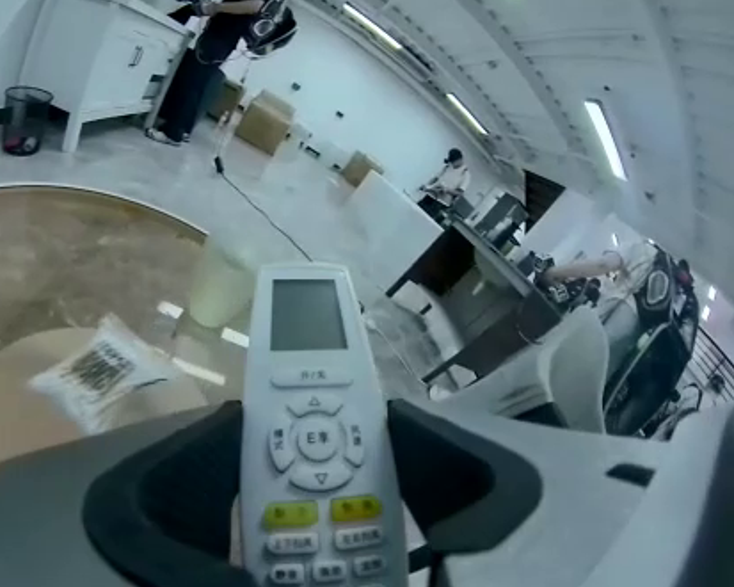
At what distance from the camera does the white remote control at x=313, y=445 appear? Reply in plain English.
Estimated at 3.3 inches.
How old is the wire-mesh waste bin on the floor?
The photo doesn't show how old the bin is, so I can't tell.
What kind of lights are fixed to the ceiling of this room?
Long, bright strip lights
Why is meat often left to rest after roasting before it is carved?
Resting helps the meat hold on to its juices when it is cut.
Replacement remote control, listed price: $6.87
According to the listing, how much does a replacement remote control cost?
A replacement remote control is listed at $6.87.
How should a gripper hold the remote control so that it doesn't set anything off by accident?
Grip it gently by its side edges, keeping clear of the buttons on the front.
